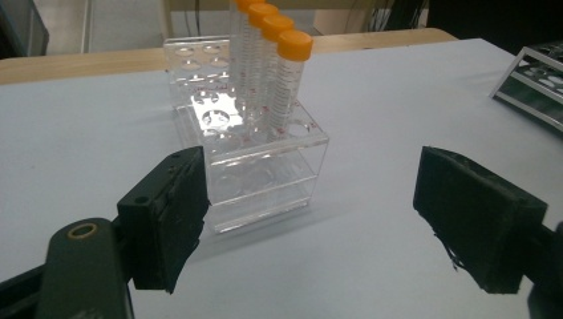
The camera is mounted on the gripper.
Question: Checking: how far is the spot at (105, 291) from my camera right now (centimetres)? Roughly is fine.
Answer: About 5 cm

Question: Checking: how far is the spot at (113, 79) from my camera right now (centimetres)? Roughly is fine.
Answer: About 32 cm

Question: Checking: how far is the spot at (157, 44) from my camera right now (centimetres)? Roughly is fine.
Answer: About 181 cm

